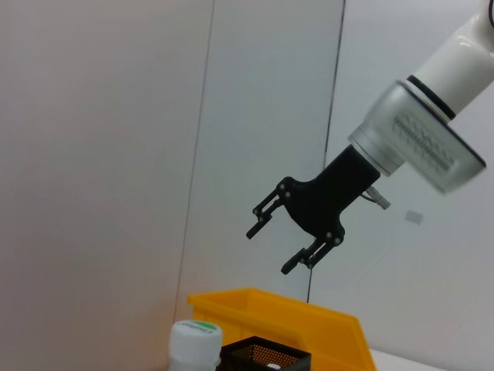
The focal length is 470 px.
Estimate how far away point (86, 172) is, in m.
0.537
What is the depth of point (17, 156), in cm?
47.2
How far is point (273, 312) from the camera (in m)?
0.689
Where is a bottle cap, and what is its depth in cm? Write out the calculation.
Location: (195, 337)
Endpoints: (170, 340), (221, 344)
Size in pixels = sqrt((221 - 170)^2 + (344 - 340)^2) = 51 px
Real size: about 3.0 cm
Depth = focal length * real size / size in pixels = 470 * 3.0 / 51 = 27.6 cm
